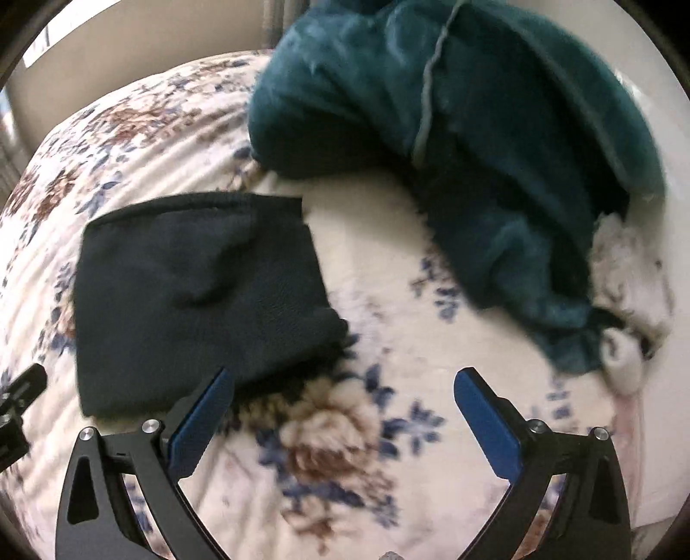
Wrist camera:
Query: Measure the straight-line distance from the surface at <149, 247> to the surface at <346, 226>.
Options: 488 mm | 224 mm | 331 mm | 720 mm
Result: 224 mm
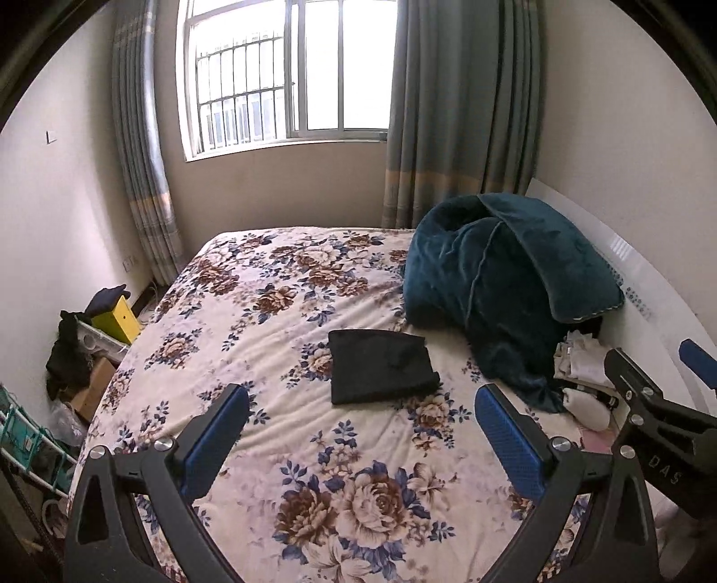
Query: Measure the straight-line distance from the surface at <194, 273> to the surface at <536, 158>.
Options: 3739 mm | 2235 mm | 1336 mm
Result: 2235 mm
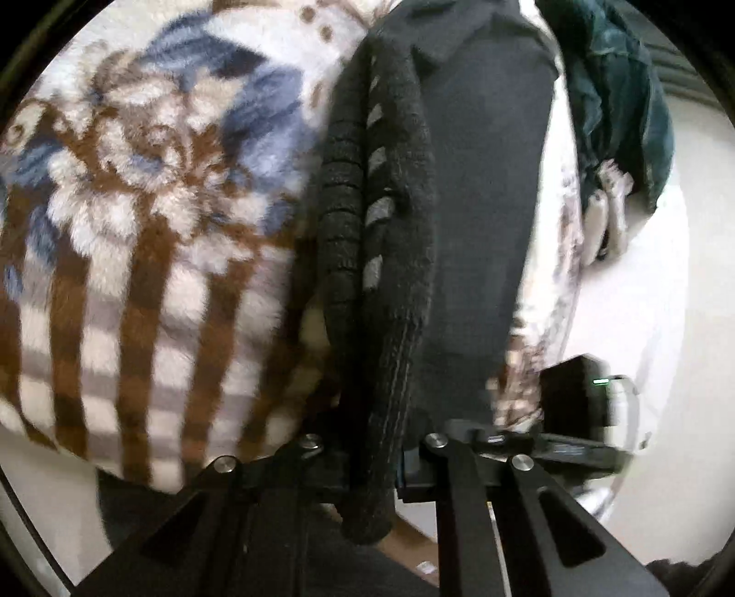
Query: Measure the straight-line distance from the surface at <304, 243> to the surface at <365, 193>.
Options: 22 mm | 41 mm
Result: 41 mm
